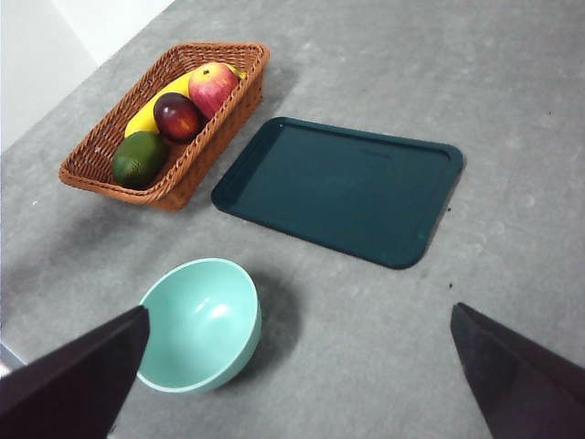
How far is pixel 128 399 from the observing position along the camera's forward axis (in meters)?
0.39

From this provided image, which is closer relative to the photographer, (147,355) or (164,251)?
(147,355)

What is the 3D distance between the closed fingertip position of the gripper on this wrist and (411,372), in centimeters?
24.7

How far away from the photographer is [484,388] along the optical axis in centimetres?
10.4

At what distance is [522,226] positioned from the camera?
38.2 centimetres

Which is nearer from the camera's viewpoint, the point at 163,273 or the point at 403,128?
the point at 163,273

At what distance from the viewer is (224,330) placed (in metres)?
0.40

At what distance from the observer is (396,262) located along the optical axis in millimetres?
387

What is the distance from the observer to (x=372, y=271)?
0.40 metres

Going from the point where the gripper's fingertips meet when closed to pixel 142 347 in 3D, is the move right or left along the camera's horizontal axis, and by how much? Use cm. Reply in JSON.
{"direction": "left", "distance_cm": 4.6}

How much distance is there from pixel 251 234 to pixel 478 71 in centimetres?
34.9

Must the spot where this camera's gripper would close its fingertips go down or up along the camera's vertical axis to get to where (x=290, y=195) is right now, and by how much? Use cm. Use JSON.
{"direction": "up", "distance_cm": 5.6}

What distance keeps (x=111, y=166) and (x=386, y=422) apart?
1.574ft

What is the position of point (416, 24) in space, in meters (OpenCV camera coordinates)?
(0.174, -0.290, 0.618)

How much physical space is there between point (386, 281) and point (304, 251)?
3.62 inches

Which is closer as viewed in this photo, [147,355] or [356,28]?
[147,355]

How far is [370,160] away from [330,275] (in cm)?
15.2

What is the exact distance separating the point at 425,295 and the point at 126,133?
1.473 feet

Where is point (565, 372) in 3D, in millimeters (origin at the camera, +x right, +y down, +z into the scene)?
(53, 31, 82)

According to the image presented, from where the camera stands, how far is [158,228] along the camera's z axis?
51.0 centimetres

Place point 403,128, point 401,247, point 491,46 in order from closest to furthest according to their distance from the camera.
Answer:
point 401,247, point 403,128, point 491,46

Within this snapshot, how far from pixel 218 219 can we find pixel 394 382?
0.27 m

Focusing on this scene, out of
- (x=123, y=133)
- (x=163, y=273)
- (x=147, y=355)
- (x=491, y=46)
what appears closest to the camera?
(x=147, y=355)

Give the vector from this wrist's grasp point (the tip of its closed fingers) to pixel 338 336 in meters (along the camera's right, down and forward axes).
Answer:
(0.034, 0.076, 0.245)

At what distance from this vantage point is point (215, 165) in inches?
21.70

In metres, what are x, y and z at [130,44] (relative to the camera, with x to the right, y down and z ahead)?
(-0.347, -0.356, 0.848)

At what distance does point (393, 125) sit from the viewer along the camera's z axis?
50.5cm
